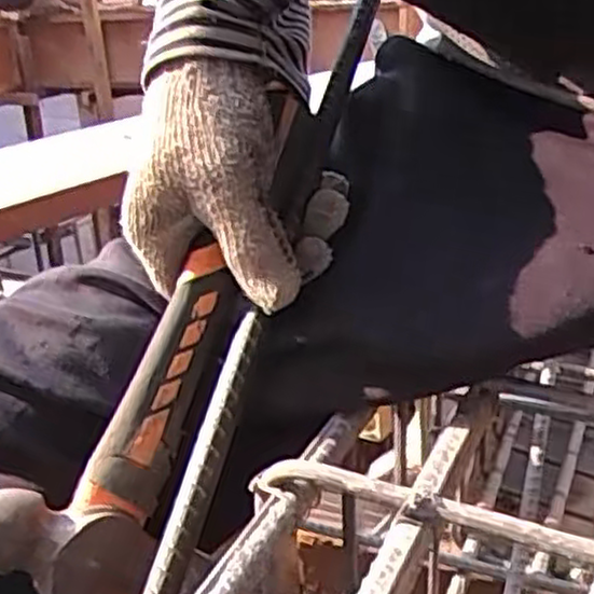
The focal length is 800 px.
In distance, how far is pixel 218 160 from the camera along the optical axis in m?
0.35

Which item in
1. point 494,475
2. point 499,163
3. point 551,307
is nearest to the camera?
point 551,307

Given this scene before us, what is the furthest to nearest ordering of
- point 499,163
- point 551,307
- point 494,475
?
point 494,475 → point 499,163 → point 551,307

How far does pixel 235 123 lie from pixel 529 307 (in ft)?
0.49

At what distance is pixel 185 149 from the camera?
0.35 m

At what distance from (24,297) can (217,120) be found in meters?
0.14

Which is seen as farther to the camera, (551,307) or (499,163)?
(499,163)

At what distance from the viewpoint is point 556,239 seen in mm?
340

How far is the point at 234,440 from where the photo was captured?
34.2 cm

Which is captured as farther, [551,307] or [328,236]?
[328,236]

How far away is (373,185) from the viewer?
1.298ft

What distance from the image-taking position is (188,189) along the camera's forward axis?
0.35 metres

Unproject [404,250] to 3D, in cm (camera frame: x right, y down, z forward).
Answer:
(5.0, -2.1, 37.1)

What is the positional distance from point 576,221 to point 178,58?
19.1 cm

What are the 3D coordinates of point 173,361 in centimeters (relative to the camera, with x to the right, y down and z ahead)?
(-5.5, 2.9, 35.8)

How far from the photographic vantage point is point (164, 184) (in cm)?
36.0

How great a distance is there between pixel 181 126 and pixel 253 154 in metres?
0.04

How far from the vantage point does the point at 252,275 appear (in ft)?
1.15

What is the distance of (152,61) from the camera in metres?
0.38

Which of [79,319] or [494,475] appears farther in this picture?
[494,475]

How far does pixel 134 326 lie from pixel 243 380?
0.235 ft

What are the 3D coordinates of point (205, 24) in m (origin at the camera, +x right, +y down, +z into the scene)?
(-0.042, -0.125, 0.366)

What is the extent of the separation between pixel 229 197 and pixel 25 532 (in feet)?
0.53
